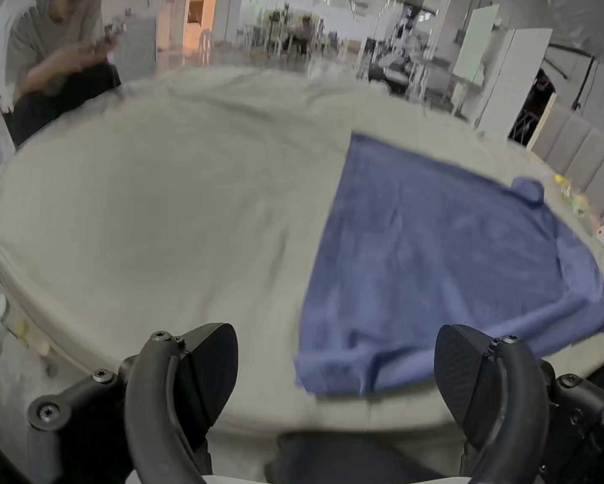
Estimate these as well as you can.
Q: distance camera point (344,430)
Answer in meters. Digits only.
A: 0.15
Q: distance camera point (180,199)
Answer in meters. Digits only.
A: 0.28
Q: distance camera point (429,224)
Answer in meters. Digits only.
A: 0.30
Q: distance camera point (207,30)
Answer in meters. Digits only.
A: 4.30
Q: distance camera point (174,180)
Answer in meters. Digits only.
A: 0.30
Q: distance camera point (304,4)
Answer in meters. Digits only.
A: 4.34
